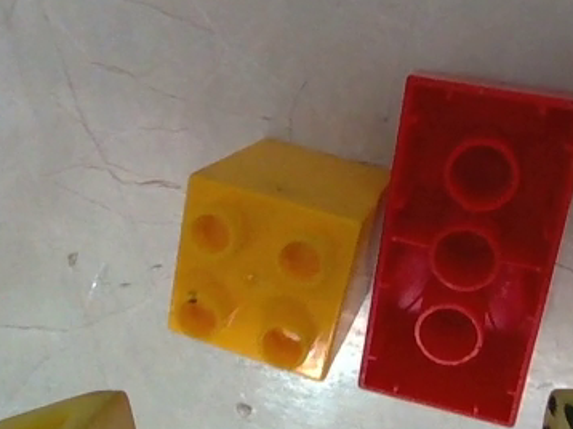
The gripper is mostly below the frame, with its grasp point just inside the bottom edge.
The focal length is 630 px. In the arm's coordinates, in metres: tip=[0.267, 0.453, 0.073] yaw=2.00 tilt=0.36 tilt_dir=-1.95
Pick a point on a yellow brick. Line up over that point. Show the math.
Yellow brick: pixel (276, 256)
Where the gripper would land: (379, 328)
Offset right in the image ≈ -0.015 m
Offset up in the image ≈ 0.019 m
Image right, in the arm's axes = (cos(yaw), sin(yaw)) = (cos(2.00), sin(2.00)) = (-0.416, 0.909)
Image up, in the arm's axes = (-sin(yaw), cos(yaw)) = (-0.909, -0.416)
Move = offset right × image right + offset up × image up = -0.015 × (-0.416, 0.909) + 0.019 × (-0.909, -0.416) = (-0.011, -0.022) m
Target = tip + move = (0.267, 0.453) + (-0.011, -0.022) = (0.256, 0.431) m
Length of the move = √((-0.011)² + (-0.022)²) = 0.025 m
Lined up already (within 0.02 m)? 0.025 ≥ 0.02, so no
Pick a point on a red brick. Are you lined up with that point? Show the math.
Red brick: pixel (471, 248)
Where the gripper would land: (379, 328)
Offset right in the image ≈ 0.017 m
Offset up in the image ≈ 0.016 m
Image right, in the arm's axes = (cos(yaw), sin(yaw)) = (cos(2.00), sin(2.00)) = (-0.416, 0.909)
Image up, in the arm's axes = (-sin(yaw), cos(yaw)) = (-0.909, -0.416)
Move = offset right × image right + offset up × image up = 0.017 × (-0.416, 0.909) + 0.016 × (-0.909, -0.416) = (-0.022, 0.009) m
Target = tip + move = (0.267, 0.453) + (-0.022, 0.009) = (0.245, 0.462) m
Length of the move = √((-0.022)² + 0.009²) = 0.024 m
Lined up (within 0.02 m)? 0.024 ≥ 0.02, so no
